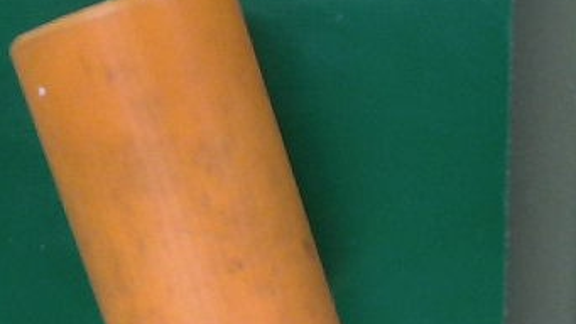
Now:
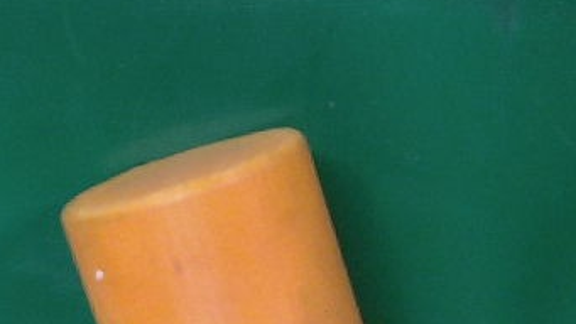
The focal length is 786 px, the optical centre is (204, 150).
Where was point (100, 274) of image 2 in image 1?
moved
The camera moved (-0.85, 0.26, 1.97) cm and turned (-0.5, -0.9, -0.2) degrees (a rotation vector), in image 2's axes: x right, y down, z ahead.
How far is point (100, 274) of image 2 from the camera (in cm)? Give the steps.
In image 1: it moved, so can't triangulate
Depth by eye ≈ 13.4 cm
